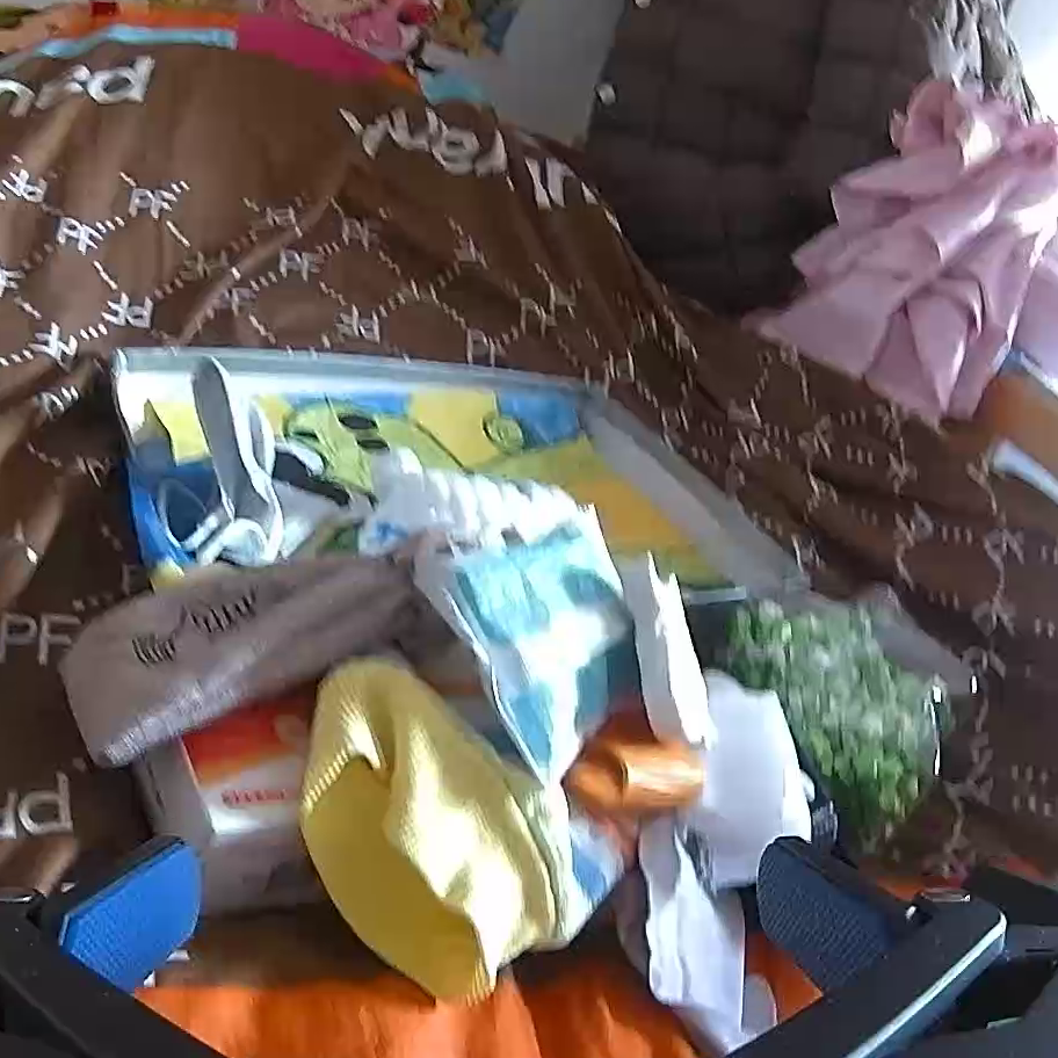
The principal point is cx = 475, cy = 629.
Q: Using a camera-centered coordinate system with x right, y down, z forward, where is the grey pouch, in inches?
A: [-3.0, 0.0, 9.6]
